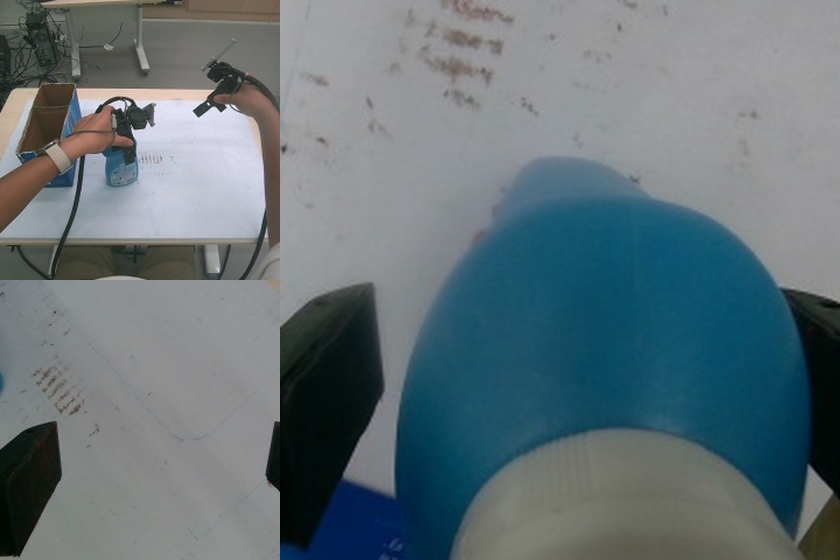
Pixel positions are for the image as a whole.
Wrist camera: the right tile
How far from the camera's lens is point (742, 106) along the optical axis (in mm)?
209

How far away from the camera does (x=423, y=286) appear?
220mm

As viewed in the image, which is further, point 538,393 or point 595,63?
point 595,63

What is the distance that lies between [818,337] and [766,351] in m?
0.018

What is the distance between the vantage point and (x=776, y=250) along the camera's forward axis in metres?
0.224

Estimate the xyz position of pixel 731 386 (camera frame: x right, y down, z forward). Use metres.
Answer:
(0.022, 0.014, 0.069)

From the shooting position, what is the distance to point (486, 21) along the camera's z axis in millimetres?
197

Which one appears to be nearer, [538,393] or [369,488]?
[538,393]

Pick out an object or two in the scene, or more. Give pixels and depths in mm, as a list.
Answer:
- bottle [607,339]: 66 mm

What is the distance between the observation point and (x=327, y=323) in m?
0.082

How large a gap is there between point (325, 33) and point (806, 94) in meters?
0.193

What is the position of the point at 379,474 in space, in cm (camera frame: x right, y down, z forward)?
(-8.8, 9.5, 24.0)

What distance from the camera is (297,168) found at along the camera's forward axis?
8.08 inches

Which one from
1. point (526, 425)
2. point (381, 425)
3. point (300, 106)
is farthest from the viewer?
point (381, 425)

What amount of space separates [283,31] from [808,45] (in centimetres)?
20.7

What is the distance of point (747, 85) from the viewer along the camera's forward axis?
20.7cm

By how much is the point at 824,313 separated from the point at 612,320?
44mm

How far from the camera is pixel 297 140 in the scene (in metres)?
0.203
